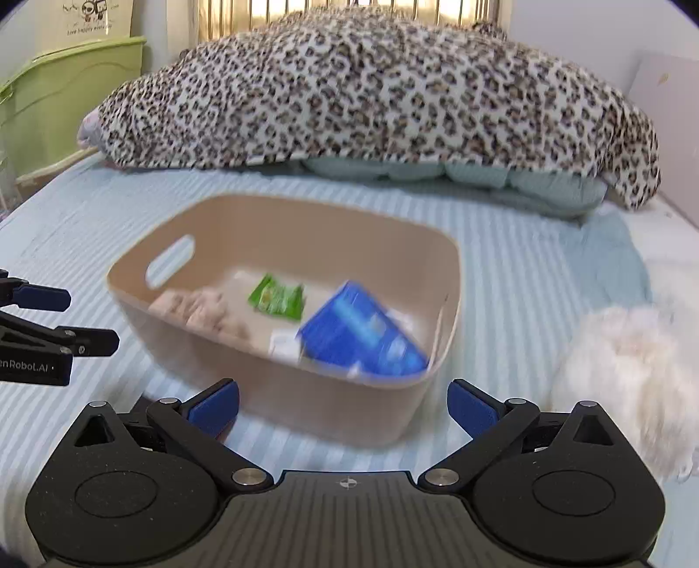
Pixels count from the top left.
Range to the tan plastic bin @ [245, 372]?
0.21 m or so.
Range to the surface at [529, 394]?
0.29 m or so.
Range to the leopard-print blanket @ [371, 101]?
0.52 m or so.
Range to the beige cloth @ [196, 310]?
0.30 m or so.
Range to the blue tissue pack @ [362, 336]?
0.26 m or so.
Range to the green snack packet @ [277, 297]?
0.38 m or so.
